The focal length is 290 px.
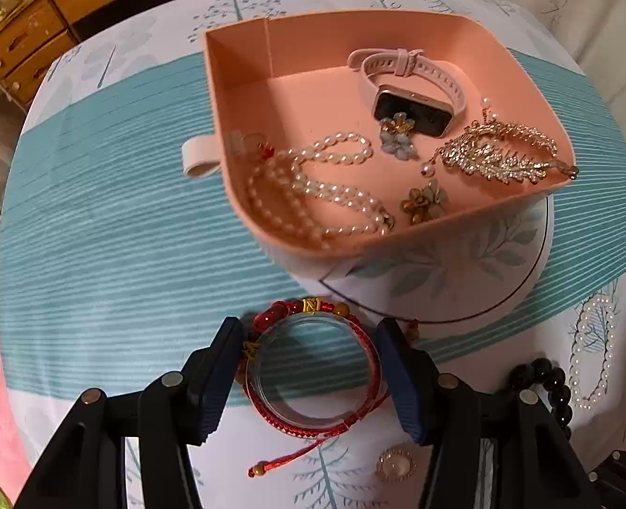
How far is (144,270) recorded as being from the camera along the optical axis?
12.9 centimetres

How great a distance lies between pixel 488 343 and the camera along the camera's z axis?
0.409 ft

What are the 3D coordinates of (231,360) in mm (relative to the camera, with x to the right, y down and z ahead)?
(-29, 38, 95)

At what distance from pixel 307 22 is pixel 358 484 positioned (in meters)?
0.23

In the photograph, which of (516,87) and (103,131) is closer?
(516,87)

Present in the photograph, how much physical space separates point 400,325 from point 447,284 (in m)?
0.03

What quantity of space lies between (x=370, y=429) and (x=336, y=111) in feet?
0.54

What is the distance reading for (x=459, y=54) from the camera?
0.15 m

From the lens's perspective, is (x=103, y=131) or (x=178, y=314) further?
(x=103, y=131)

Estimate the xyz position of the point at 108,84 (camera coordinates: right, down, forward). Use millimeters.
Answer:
(-165, -138, 160)

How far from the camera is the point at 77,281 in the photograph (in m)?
0.13

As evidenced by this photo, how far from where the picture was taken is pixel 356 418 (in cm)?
11.2

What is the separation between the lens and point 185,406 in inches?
2.62

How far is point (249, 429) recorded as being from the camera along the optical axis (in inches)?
4.50

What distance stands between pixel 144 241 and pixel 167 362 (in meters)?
0.06

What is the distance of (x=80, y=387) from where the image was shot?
113 millimetres

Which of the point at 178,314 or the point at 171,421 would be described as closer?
the point at 171,421
